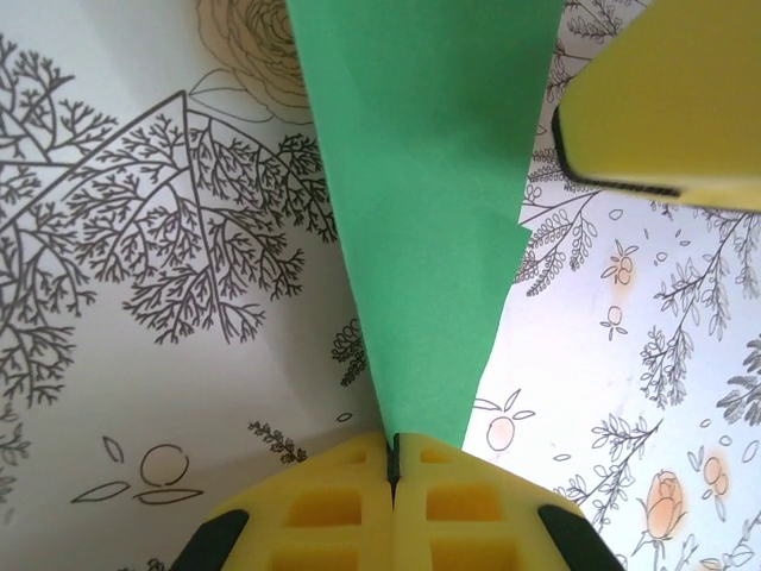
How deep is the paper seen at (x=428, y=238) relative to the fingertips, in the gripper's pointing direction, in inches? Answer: Roughly 1.1 inches ahead of the tips.
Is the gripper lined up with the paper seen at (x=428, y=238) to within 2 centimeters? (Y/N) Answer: N.
